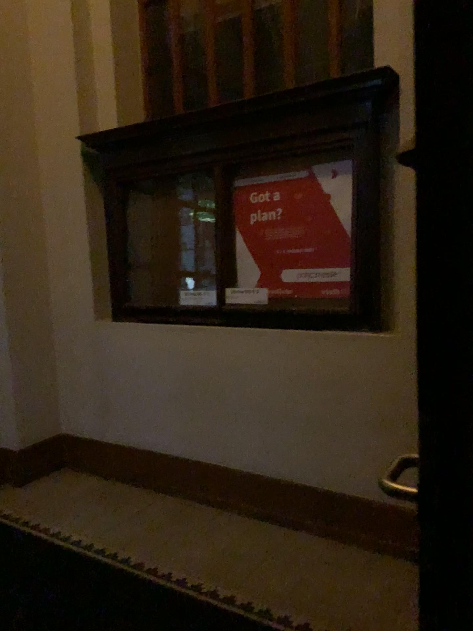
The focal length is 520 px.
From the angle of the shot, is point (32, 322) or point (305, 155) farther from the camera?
point (32, 322)

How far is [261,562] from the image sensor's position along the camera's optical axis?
2240mm

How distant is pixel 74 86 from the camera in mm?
3088

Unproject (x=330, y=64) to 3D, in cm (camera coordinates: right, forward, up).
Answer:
(48, 263, 123)

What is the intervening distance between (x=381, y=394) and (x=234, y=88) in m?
2.03

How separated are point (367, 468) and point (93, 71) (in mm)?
2645

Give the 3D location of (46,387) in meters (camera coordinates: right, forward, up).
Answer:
(-1.22, 3.36, -0.51)

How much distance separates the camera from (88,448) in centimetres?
331

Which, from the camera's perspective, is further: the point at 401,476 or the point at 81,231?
the point at 81,231

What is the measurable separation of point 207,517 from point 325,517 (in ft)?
1.98

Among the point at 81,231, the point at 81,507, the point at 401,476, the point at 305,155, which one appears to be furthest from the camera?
the point at 81,231

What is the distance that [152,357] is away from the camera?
299 cm

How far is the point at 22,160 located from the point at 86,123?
446 millimetres

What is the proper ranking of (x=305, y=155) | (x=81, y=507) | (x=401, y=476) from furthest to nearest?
(x=81, y=507) > (x=305, y=155) > (x=401, y=476)

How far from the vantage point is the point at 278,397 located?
2564mm

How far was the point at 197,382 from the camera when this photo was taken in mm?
2832

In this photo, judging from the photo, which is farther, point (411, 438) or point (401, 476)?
point (411, 438)

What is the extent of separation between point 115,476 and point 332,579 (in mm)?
1547

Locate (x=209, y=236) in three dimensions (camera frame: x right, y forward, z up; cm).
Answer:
(-14, 282, 39)

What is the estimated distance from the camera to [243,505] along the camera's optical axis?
2.69 m

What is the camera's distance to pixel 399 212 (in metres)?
2.33

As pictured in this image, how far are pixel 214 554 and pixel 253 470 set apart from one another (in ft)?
1.60

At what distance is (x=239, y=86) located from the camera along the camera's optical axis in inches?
123
